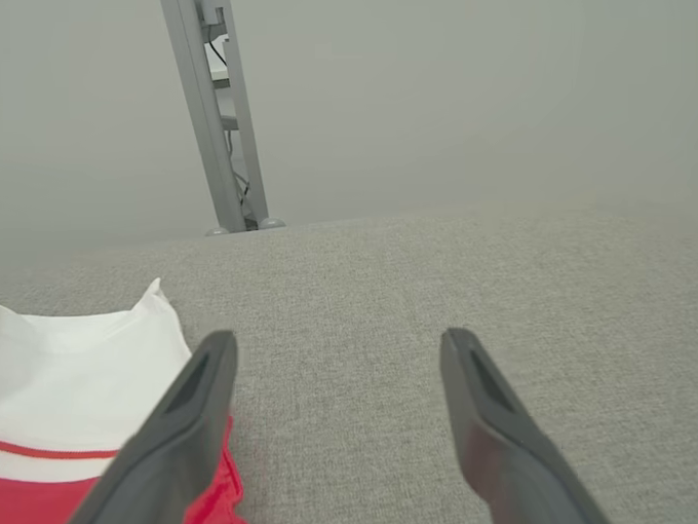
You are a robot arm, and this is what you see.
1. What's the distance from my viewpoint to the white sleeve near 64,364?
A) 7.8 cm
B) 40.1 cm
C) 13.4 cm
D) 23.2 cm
D
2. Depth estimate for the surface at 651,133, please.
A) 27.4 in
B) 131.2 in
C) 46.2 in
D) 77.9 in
A
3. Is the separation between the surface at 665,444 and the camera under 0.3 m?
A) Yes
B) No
A
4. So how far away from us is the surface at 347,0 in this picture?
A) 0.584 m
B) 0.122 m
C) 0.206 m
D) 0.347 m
A
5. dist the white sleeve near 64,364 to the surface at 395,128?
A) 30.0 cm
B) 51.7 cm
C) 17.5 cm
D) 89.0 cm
B
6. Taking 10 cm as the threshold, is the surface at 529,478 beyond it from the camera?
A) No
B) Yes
A
